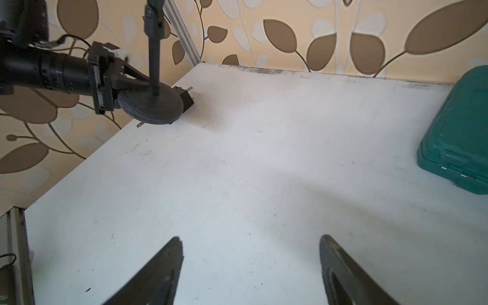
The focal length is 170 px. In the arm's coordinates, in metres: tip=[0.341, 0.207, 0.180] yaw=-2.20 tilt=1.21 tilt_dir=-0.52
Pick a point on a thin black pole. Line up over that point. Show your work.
Thin black pole: at (153, 63)
Where the gripper would land: (285, 284)
Offset right in the image: about -0.165 m
Offset up in the image: about 0.271 m
Image right, in the arm's axes = (cos(yaw), sin(yaw)) = (cos(-2.20), sin(-2.20)) = (-0.589, -0.808)
Image up, in the arm's axes = (-sin(yaw), cos(yaw)) = (0.808, -0.589)
Move = offset right * image right + offset up * image up = -0.165 * (-0.589, -0.808) + 0.271 * (0.808, -0.589) = (0.316, -0.026) m
Target = tip + move = (0.341, 0.207) + (0.316, -0.026) = (0.657, 0.181) m
Distance to move = sqrt(0.316^2 + (-0.026)^2) = 0.317 m
Already lined up (within 0.02 m)? 0.317 >= 0.02, so no
